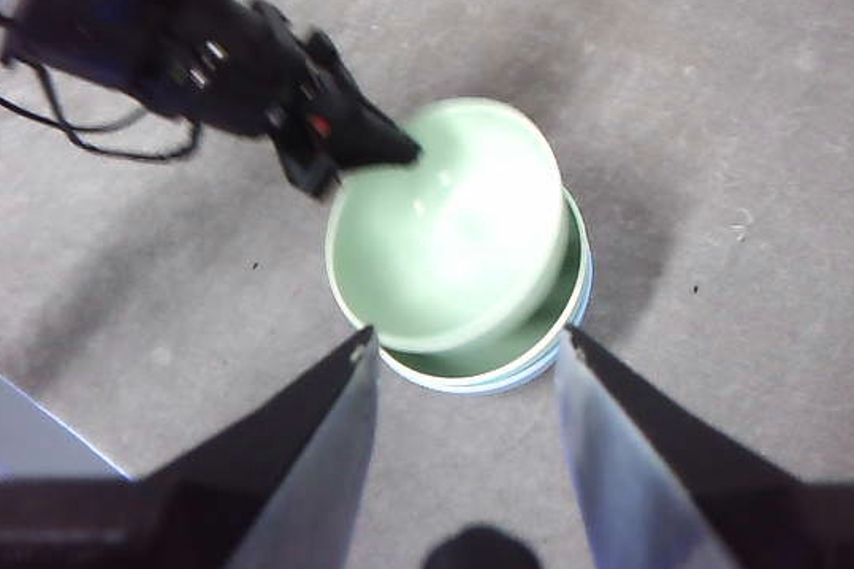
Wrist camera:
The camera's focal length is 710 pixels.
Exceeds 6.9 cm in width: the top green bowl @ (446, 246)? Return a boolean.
true

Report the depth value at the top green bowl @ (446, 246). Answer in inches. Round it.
15 in

